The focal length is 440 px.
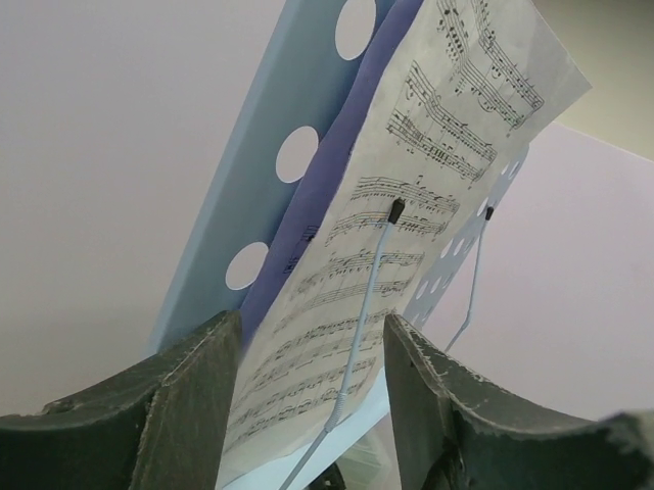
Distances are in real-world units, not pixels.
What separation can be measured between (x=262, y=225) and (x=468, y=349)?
82.5 cm

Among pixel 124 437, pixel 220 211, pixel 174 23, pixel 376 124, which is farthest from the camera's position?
pixel 174 23

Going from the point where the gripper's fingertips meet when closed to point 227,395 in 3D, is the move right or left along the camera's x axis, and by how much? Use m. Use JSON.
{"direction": "left", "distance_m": 0.022}

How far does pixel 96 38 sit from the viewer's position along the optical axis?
45.6 centimetres

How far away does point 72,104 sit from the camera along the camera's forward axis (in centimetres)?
47.2

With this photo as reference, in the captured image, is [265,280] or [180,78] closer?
[265,280]

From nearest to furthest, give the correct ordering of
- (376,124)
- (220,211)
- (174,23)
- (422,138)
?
(220,211), (376,124), (422,138), (174,23)

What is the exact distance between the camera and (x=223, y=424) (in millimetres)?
117

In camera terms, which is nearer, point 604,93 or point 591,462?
point 591,462

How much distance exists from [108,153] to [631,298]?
84.8 cm

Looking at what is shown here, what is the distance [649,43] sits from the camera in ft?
2.822

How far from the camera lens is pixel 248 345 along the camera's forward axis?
17.0 cm

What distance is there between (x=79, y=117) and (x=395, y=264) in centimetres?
41.2

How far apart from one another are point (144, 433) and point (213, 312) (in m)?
0.085

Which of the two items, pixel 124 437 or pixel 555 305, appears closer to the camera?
pixel 124 437

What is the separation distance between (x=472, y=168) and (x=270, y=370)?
16.8cm

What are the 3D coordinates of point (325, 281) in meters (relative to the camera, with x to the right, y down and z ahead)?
(-0.001, 0.016, 0.197)

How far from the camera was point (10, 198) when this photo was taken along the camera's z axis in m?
0.473

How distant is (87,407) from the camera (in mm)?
69

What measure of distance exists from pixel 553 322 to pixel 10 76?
2.870 ft

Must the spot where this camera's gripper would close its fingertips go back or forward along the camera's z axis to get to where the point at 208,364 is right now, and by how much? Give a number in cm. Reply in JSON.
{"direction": "back", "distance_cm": 4.5}

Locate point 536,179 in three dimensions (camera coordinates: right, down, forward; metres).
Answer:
(0.402, -0.126, 0.835)

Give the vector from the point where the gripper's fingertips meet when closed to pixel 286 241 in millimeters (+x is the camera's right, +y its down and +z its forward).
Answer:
(-10, -26, 12)

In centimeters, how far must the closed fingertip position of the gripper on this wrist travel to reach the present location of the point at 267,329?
3.4

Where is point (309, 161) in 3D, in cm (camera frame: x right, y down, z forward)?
(-0.6, -2.8, 14.8)

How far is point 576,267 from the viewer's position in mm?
794

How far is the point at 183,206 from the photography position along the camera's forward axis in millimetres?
670
